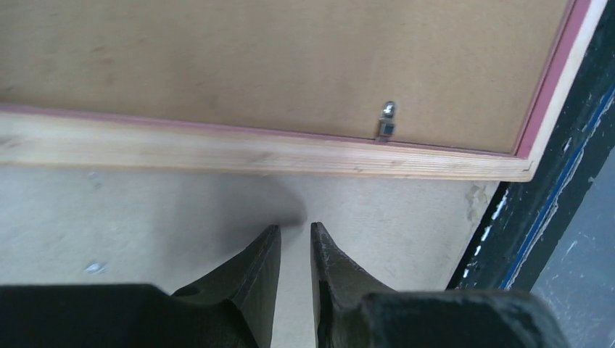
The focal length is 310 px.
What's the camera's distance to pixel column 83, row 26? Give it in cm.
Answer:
9.2 cm from the camera.
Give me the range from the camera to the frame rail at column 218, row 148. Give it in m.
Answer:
Somewhere near 0.121 m.
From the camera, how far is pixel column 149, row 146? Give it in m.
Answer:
I'd say 0.110 m.
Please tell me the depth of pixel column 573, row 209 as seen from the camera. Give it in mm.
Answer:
It's roughly 275 mm from the lens.
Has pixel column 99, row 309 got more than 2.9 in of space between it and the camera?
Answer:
No
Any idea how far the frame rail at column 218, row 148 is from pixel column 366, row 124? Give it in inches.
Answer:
Approximately 2.7 in.
